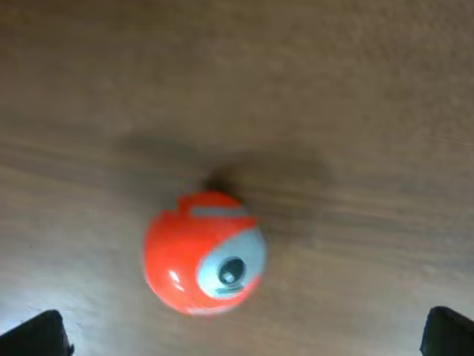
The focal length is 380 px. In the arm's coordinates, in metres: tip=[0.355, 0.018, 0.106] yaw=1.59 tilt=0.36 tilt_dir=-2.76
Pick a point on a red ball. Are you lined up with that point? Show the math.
Red ball: pixel (206, 247)
Spot straight below the gripper: (275, 230)
Gap right in the picture ≈ -0.026 m
Gap up in the picture ≈ 0.003 m
Picture right, in the arm's axes = (cos(yaw), sin(yaw)) = (cos(1.59), sin(1.59)) = (-0.019, 1.000)
Picture up, in the arm's axes = (-sin(yaw), cos(yaw)) = (-1.000, -0.019)
Move = gap right * picture right + gap up * picture up = -0.026 * (-0.019, 1.000) + 0.003 * (-1.000, -0.019) = (-0.003, -0.026) m
Goal = tip + move = (0.355, 0.018) + (-0.003, -0.026) = (0.352, -0.008) m
Distance to move = sqrt((-0.003)^2 + (-0.026)^2) = 0.026 m
Lined up (within 0.02 m)? 0.026 >= 0.02, so no
